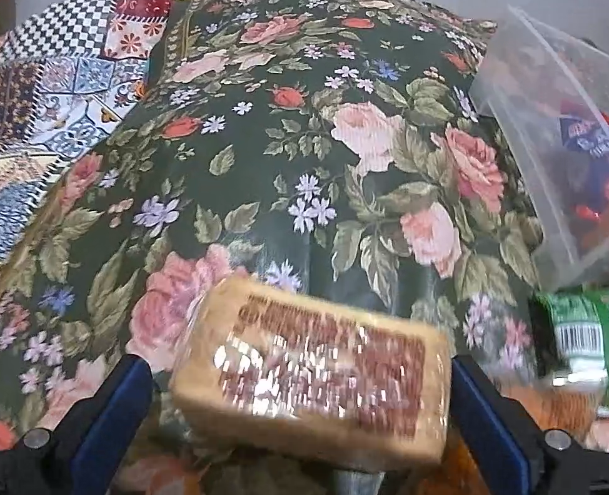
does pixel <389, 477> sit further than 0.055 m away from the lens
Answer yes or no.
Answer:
Yes
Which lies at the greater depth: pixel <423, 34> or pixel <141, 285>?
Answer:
Pixel <423, 34>
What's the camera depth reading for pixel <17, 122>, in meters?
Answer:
Approx. 0.490 m
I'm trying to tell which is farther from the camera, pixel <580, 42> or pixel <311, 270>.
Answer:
Pixel <580, 42>
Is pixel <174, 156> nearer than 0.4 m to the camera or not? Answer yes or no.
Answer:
Yes
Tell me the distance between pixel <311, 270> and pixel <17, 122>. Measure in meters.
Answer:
Approx. 0.629 m
